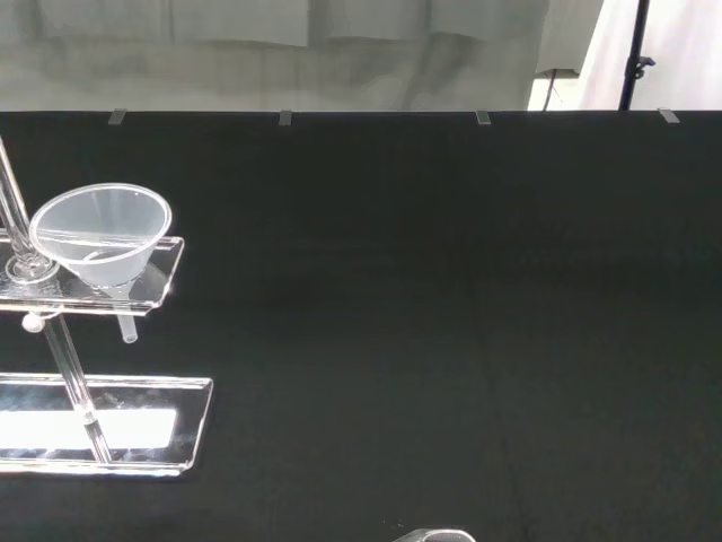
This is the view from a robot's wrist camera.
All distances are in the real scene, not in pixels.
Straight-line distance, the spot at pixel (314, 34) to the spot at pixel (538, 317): 73.6 centimetres.
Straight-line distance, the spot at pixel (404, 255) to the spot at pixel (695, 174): 44.0 centimetres.
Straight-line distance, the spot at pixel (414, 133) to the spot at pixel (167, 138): 35.1 centimetres.
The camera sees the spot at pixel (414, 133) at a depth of 100.2 centimetres.
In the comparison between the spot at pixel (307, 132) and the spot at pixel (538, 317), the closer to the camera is the spot at pixel (538, 317).
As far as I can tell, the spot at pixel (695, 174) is 93.4 centimetres from the camera.
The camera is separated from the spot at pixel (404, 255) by 78.6 centimetres.
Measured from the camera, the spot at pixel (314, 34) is 121.8 centimetres away.
